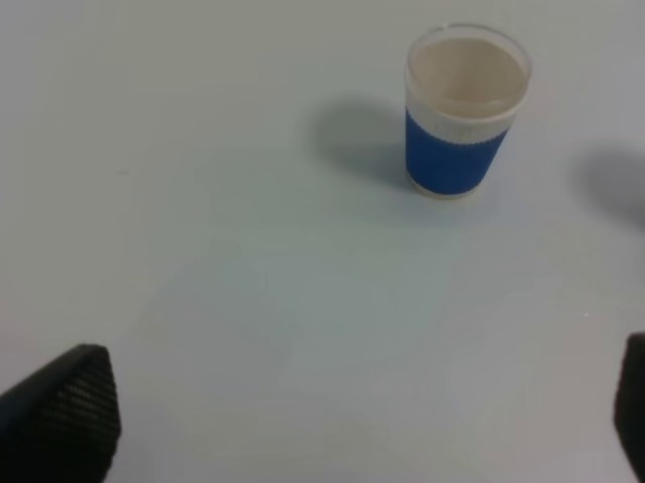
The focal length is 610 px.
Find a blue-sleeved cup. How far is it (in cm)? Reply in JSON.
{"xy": [469, 70], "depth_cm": 35.5}
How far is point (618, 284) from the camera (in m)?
0.38
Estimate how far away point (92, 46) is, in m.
0.50
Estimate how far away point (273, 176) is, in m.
0.42
